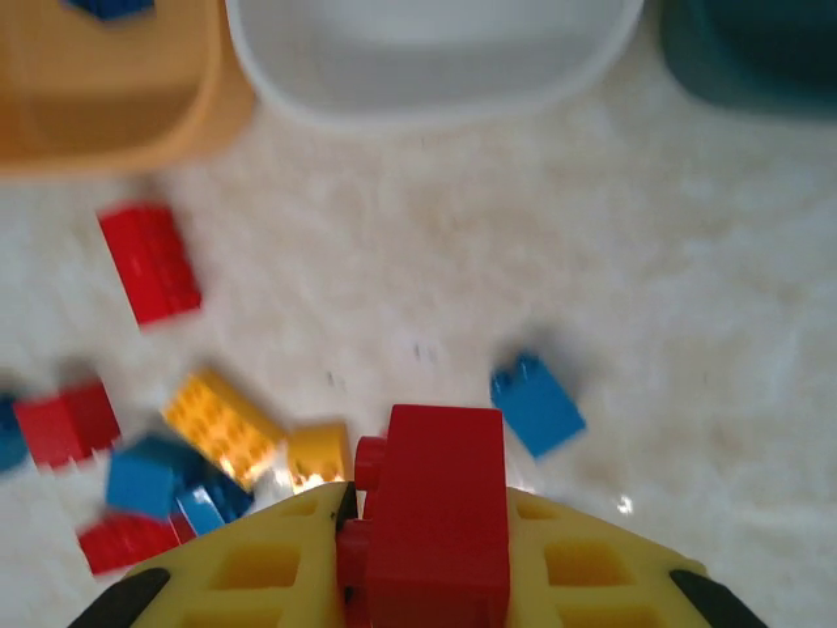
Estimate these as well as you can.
(1) How wide do my fingers need to spread to hold the red lego near (140, 232) (cm)? Number only.
Solution: 3.5
(2) At what distance from the camera does the yellow brick near (211, 415) appear (cm)? Number only.
Solution: 28.1
(3) I'd like the real length of the yellow brick near (211, 415), please. (Unit: cm) Number only.
Solution: 6.3
(4) What distance is the red lego near (140, 232) from the camera at (cm)? Number only.
Solution: 26.1
(5) Please estimate the real-world length of the red lego near (140, 232), taking its longest visible dimension. (Unit: cm) Number only.
Solution: 6.0
(6) will need to grip the yellow brick near (211, 415), how wide is it
(Unit: cm) Number only.
Solution: 3.7
